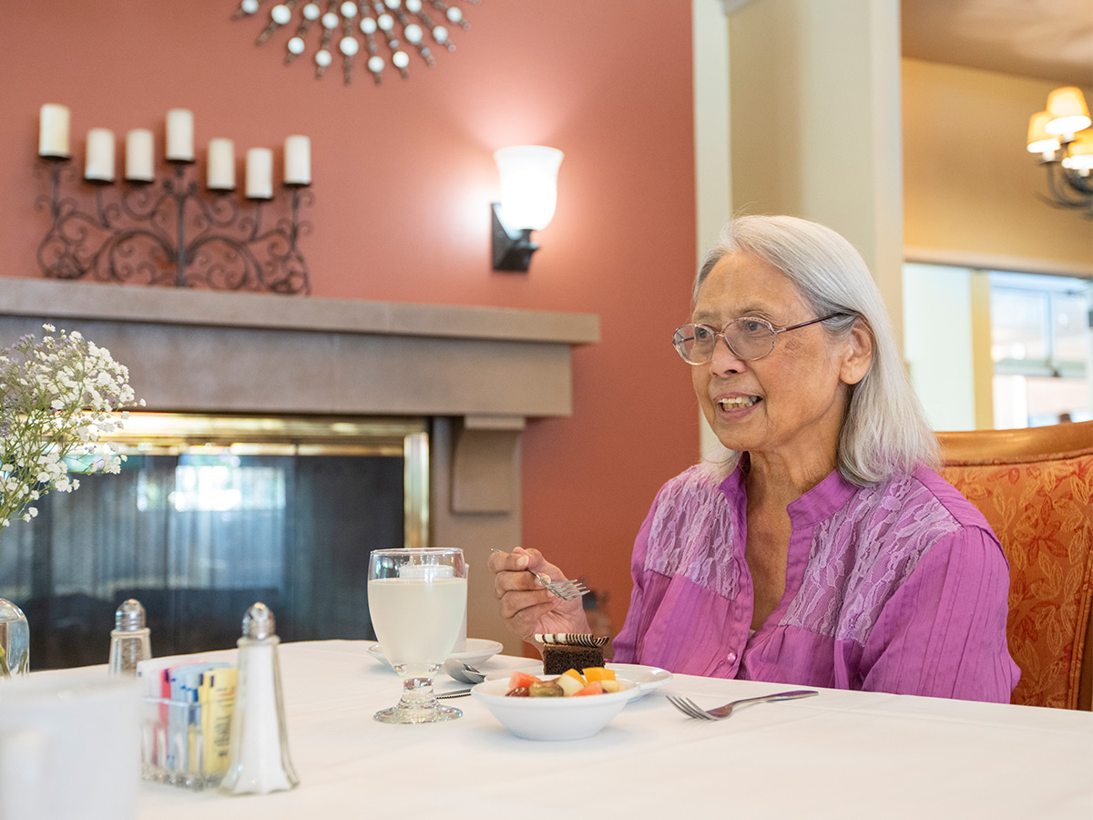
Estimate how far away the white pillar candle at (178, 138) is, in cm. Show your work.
Opposite edges: (180, 108), (180, 161)
Real size parallel to the image plane ≈ 13.2 cm
Apparent size = 161 - 108 = 53 px
Focal length ≈ 1030 px
Depth = focal length · real size / apparent size = 1030 · 13.2 / 53 = 256.5 cm
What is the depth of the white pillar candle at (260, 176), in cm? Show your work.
Opposite edges: (259, 147), (259, 199)
Real size parallel to the image plane ≈ 13.4 cm
Apparent size = 199 - 147 = 52 px
Depth = focal length · real size / apparent size = 1030 · 13.4 / 52 = 265.4 cm
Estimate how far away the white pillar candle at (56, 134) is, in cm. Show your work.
Opposite edges: (55, 103), (54, 157)
Real size parallel to the image plane ≈ 13.1 cm
Apparent size = √((55 - 54)² + (157 - 103)²) = 54 px
Depth = focal length · real size / apparent size = 1030 · 13.1 / 54 = 249.9 cm
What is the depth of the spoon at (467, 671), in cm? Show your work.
Opposite edges: (443, 664), (483, 681)
Real size parallel to the image plane ≈ 4.1 cm
Apparent size = √((483 - 443)² + (681 - 664)²) = 43 px
Depth = focal length · real size / apparent size = 1030 · 4.1 / 43 = 98.2 cm
